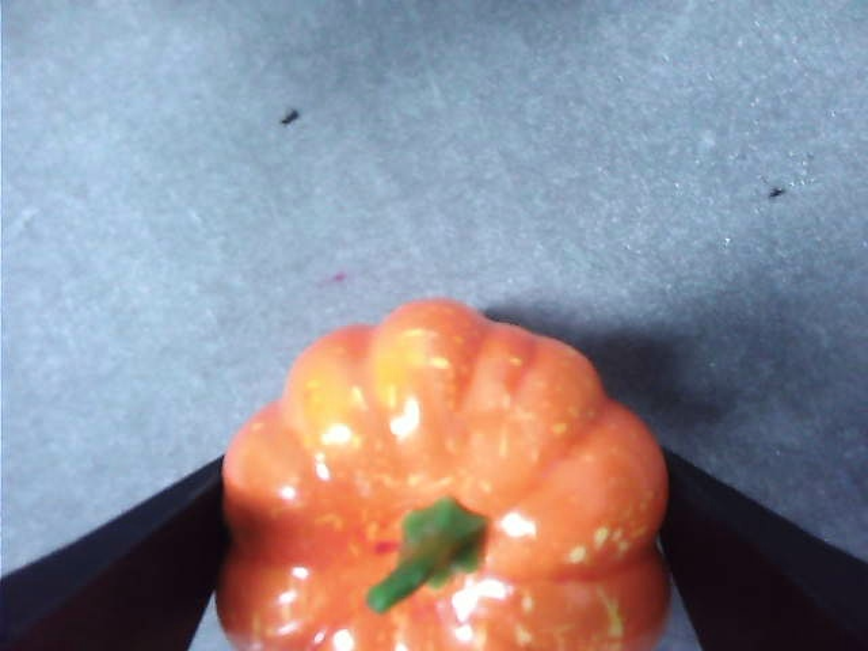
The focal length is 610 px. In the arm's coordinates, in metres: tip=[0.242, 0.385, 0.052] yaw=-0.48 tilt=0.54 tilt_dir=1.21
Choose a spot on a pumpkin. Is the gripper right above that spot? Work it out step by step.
Pumpkin: at (448, 393)
Going straight down, the gripper lands at: (449, 470)
Error right in the picture ≈ 0.001 m
Error up in the picture ≈ 0.014 m
Picture right, in the arm's axes = (cos(yaw), sin(yaw)) = (cos(-0.48), sin(-0.48)) = (0.887, -0.462)
Picture up, in the arm's axes = (-sin(yaw), cos(yaw)) = (0.462, 0.887)
Move = error right × picture right + error up × picture up = 0.001 × (0.887, -0.462) + 0.014 × (0.462, 0.887) = (0.007, 0.012) m
New position = tip + move = (0.242, 0.385) + (0.007, 0.012) = (0.249, 0.397) m
Length of the move = √(0.007² + 0.012²) = 0.014 m
Lined up (within 0.02 m)? 0.014 < 0.02, so yes
